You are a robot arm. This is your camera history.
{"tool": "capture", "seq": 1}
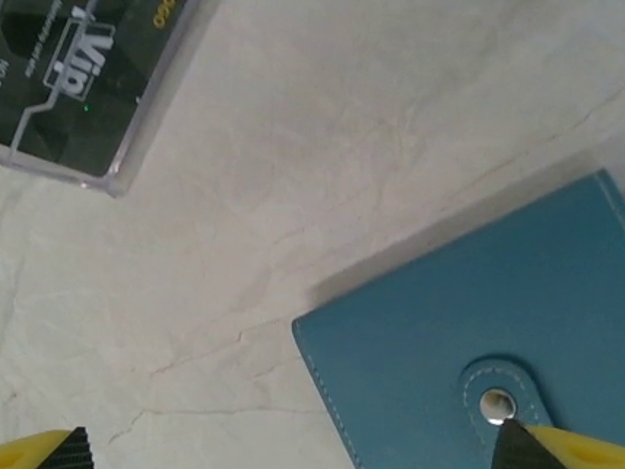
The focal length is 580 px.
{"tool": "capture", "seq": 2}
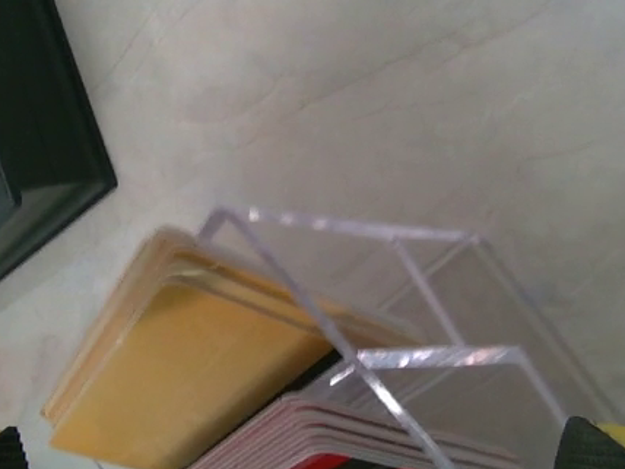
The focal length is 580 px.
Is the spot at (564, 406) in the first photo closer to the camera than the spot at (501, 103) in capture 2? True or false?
false
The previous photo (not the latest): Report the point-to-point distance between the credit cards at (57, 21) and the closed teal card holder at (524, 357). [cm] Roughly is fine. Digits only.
19
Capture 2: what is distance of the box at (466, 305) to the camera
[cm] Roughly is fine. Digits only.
14
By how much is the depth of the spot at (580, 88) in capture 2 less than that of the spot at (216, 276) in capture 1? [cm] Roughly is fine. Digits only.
10
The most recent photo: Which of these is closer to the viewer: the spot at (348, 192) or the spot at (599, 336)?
spot at (599, 336)
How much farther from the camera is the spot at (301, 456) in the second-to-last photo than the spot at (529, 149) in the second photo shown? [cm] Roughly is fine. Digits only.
8
